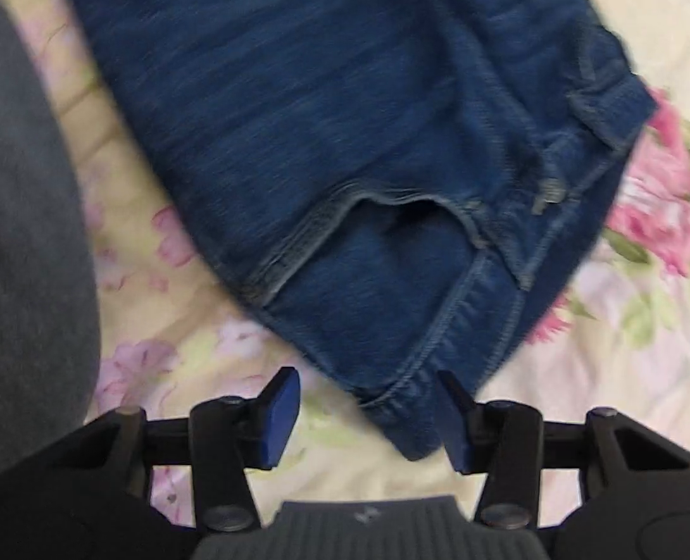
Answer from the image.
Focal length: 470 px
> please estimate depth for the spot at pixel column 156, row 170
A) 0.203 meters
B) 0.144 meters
A)
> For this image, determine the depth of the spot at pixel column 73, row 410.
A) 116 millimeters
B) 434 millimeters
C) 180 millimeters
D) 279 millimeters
C)
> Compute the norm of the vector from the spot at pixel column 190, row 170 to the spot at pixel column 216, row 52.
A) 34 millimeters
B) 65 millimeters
B)
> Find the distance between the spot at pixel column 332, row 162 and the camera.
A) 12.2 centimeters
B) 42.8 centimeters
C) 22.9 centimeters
C)
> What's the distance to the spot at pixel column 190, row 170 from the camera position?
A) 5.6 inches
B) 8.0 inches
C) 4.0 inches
B)
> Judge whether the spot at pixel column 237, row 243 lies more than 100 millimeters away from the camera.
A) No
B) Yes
B)
